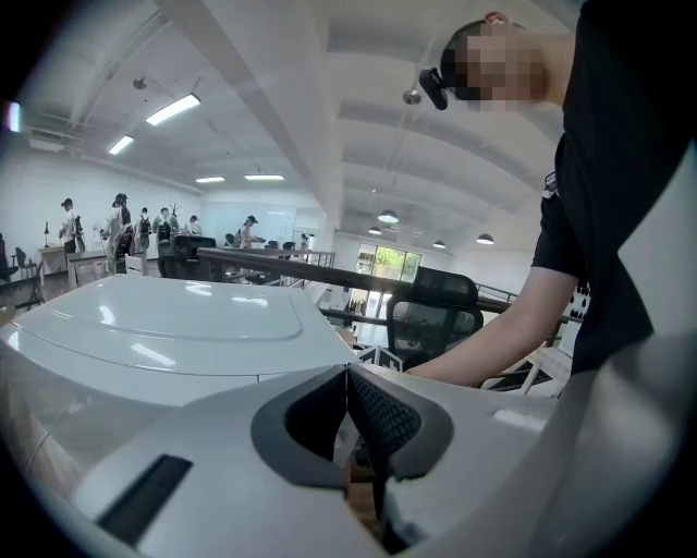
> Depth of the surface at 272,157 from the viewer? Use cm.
344.2 centimetres.
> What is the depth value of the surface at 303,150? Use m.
1.703 metres.
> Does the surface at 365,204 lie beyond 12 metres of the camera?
No.
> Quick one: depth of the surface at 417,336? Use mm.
716 millimetres.
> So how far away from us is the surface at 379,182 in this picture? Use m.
4.238 metres.
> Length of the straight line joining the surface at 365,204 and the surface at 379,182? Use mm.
953 millimetres.
